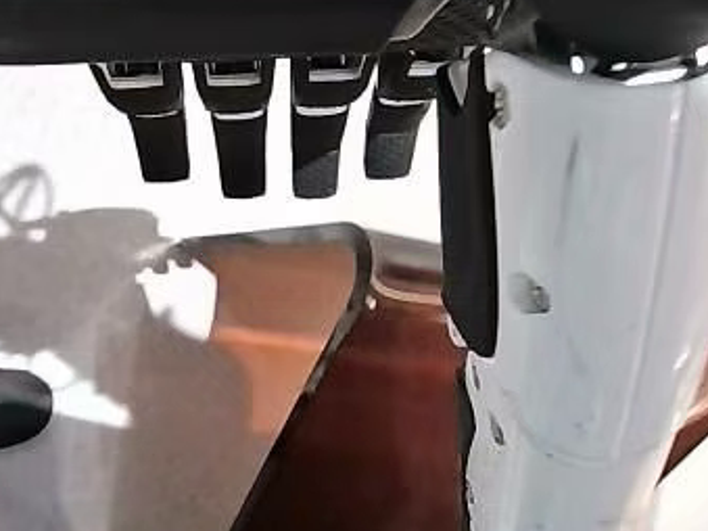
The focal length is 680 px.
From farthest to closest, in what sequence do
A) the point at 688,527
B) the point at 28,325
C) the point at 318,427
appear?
the point at 688,527 → the point at 28,325 → the point at 318,427

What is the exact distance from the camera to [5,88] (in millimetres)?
529

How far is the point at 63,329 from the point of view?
52.2 cm

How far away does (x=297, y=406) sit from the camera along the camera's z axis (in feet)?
0.99

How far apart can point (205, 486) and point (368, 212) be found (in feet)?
0.96

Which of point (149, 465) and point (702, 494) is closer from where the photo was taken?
point (149, 465)

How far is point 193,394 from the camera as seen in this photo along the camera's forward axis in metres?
0.56

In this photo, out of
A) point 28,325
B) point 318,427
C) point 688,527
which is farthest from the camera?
point 688,527

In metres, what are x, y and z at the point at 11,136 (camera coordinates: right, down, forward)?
(-0.283, -0.106, 0.526)

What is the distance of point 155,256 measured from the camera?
565 mm

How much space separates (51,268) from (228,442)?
20.7 cm

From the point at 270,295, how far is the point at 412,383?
1.037 ft

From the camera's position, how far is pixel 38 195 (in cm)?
52.9

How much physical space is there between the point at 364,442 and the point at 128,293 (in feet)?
0.99

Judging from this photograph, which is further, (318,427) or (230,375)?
(230,375)

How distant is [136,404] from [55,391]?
6.5 cm

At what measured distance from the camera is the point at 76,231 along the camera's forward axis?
53.8 centimetres

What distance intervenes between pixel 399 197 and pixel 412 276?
1.356 ft

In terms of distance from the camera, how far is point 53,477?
50.2cm

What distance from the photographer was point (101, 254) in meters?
0.54

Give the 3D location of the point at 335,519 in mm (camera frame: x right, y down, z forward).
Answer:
(-11, 132, 359)

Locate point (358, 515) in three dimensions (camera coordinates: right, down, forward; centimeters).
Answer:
(0.1, 13.1, 36.2)
